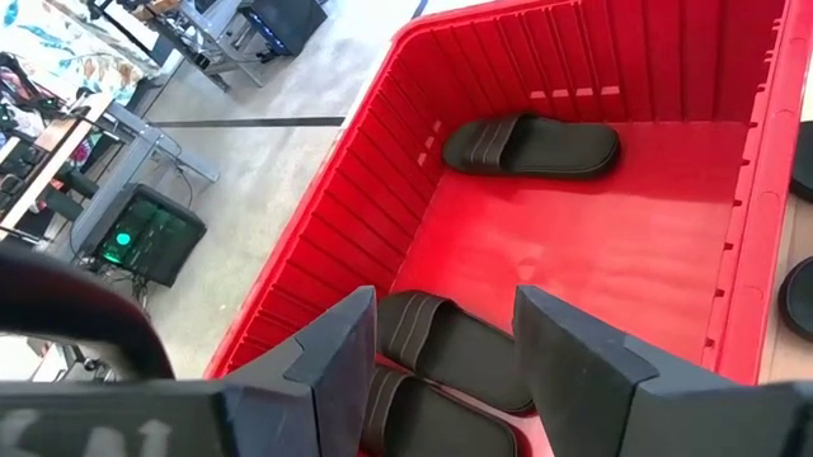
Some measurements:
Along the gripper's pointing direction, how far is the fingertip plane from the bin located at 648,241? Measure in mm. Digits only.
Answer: 340
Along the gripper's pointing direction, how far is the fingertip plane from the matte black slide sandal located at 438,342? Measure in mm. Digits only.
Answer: 339
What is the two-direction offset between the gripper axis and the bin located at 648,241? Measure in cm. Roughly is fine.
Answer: 26 to the right, then 11 down
